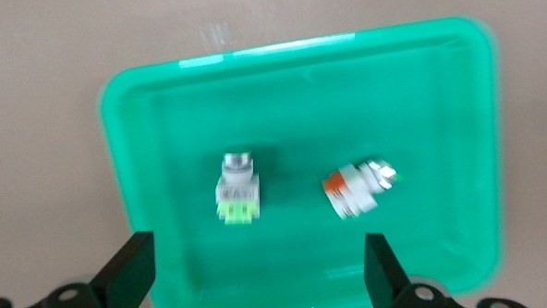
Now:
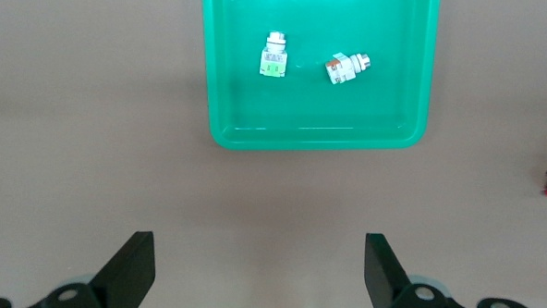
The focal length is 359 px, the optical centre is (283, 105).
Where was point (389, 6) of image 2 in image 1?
[410, 76]
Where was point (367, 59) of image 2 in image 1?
[388, 170]
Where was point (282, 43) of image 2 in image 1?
[247, 167]
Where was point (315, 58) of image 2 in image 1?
[305, 174]
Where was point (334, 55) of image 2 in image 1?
[335, 169]
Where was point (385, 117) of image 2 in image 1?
[430, 242]
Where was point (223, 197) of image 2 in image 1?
out of view
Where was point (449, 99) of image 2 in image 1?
[527, 199]
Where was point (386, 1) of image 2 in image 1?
[404, 69]
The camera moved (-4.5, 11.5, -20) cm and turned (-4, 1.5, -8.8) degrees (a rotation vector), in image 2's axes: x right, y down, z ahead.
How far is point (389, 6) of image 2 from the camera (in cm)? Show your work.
Match in image 1: (410, 76)
Lens distortion: small
With the camera's turn undone = (410, 76) rotated by (4, -1.5, 8.8) degrees = (405, 70)
Disparity in y = 70 - 6 = 64 px
Pixels from centre = 70 - 105 = -35 px
Depth = (focal length × move down - pixels from centre × move ahead) / disparity = (359 × 11.5 - (-35) × (-20)) / 64 = (4128.5 - 700) / 64 = 3428.5 / 64 = 53.6 cm
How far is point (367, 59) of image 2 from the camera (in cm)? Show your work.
Match in image 1: (388, 170)
Lens distortion: small
With the camera's turn undone = (388, 170) rotated by (4, -1.5, 8.8) degrees = (368, 158)
Disparity in y = 158 - 59 = 99 px
Pixels from centre = 158 - 105 = 53 px
Depth = (focal length × move down - pixels from centre × move ahead) / disparity = (359 × 11.5 - 53 × (-20)) / 99 = (4128.5 - (-1060)) / 99 = 5188.5 / 99 = 52.4 cm
